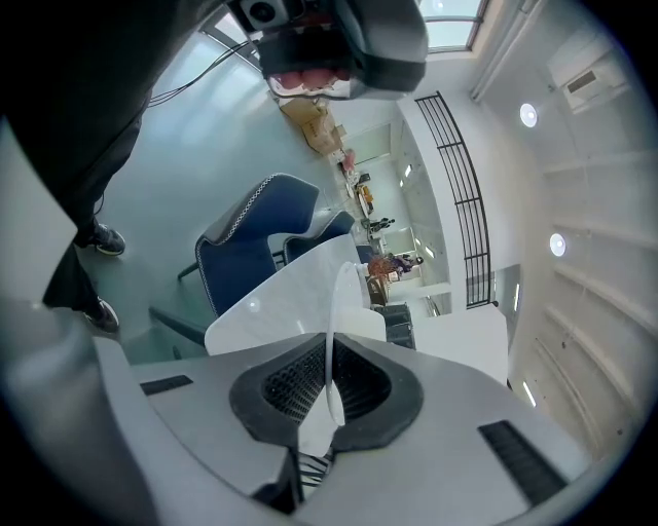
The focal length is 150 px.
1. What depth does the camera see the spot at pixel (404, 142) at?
374 centimetres
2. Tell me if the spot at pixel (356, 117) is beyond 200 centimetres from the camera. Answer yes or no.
yes
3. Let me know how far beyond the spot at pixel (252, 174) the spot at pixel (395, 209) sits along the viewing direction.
444 centimetres
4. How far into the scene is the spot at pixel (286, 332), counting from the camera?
36 centimetres
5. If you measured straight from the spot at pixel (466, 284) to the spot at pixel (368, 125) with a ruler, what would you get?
550 centimetres
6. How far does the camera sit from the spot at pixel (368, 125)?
389 centimetres
